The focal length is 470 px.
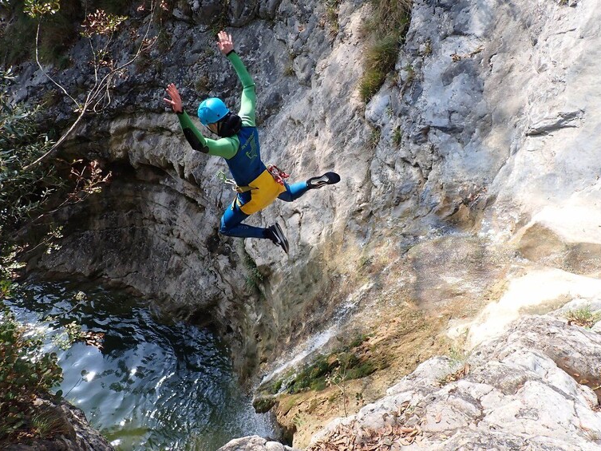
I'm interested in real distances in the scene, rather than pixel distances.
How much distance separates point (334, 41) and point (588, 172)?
4.61 m

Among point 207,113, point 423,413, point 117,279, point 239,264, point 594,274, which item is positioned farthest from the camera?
point 117,279

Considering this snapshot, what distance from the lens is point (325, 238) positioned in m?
6.33

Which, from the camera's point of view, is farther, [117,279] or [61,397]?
[117,279]

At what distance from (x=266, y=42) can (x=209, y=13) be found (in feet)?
5.24

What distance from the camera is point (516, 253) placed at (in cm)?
447

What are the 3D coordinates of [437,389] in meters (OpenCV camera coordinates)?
(0.92, 1.11, 3.14)

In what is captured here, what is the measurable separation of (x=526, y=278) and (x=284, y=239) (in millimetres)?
2962

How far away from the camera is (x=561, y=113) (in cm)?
470

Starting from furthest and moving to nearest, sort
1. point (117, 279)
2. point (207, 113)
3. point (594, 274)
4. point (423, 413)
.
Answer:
point (117, 279)
point (207, 113)
point (594, 274)
point (423, 413)

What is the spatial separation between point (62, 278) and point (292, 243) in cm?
758

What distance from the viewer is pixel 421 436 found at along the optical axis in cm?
281

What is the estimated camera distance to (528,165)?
4769mm

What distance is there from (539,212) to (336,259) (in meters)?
2.44

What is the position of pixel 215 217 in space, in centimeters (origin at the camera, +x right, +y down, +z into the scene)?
(-167, -16, 915)

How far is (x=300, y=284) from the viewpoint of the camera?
21.5 feet

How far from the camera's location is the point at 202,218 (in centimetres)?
959

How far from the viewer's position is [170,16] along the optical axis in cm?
1004

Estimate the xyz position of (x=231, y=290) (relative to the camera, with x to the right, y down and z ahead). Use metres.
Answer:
(-1.31, 1.23, 8.79)

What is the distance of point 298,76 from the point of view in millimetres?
8110

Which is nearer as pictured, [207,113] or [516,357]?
[516,357]

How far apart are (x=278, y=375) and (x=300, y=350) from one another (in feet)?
1.45
